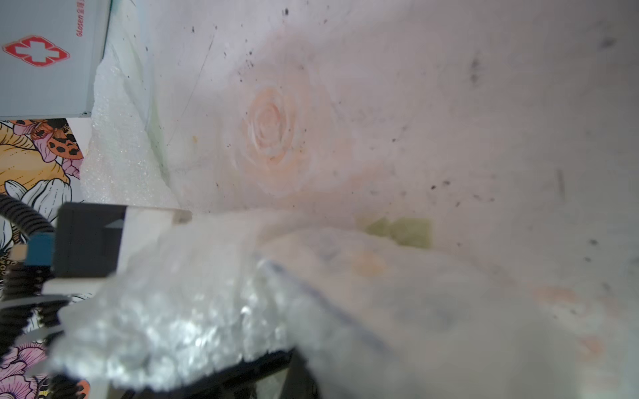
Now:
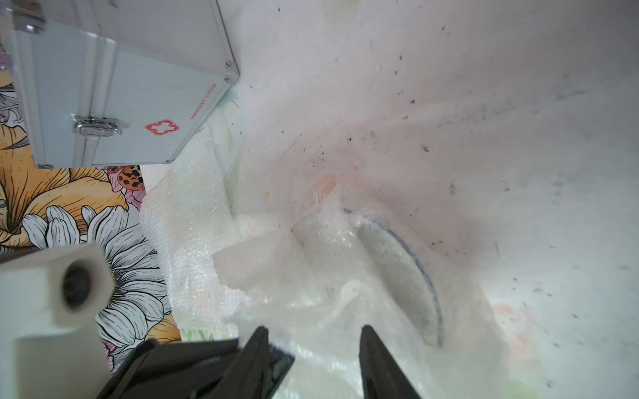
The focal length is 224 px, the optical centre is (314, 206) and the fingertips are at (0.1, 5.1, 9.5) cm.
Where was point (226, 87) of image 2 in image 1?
out of view
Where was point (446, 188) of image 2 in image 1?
[463, 73]
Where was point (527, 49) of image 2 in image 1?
out of view
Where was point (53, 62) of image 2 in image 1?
out of view
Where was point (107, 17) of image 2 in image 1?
out of view
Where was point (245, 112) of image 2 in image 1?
[143, 10]
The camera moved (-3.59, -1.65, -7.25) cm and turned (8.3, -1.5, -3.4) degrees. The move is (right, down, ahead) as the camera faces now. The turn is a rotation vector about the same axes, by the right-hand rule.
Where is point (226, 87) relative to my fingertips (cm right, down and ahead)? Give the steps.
In image 1: out of view, so can't triangulate
Estimated depth ≈ 25.9 cm
Right of the camera ≈ -10.2 cm
Down from the camera ≈ -12.8 cm
From the fingertips = (right, down, depth) − fingertips = (-10.2, -12.8, 25.9) − (0.1, 5.1, 9.5) = (-10.3, -17.9, 16.4) cm
Between the fingers? no
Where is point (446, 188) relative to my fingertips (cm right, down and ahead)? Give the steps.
In image 1: (463, 73)
Lens distortion: small
With the camera's turn undone = (463, 73) rotated by (-8.3, 1.5, 3.4) degrees = (467, 120)
Shift in y = 120 − 188 = -68 px
Pixels from centre = 120 − 206 = -86 px
Depth = (focal length × move down − pixels from centre × move ahead) ÷ shift = (224 × (-1.65) − (-86) × (-7.25)) ÷ (-68) = (-369.6 − 623.5) ÷ (-68) = -993.1 ÷ (-68) = 14.6 cm
Right of the camera = (x − centre x) × depth ÷ focal length = (446 − 314) × 14.6 ÷ 224 = 8.6 cm
Down from the camera = (y − centre y) × depth ÷ focal length = (188 − 206) × 14.6 ÷ 224 = -1.2 cm
From the fingertips = (right, down, depth) − fingertips = (8.6, -1.2, 14.6) − (0.1, 5.1, 9.5) = (8.5, -6.3, 5.1) cm
Between the fingers? no
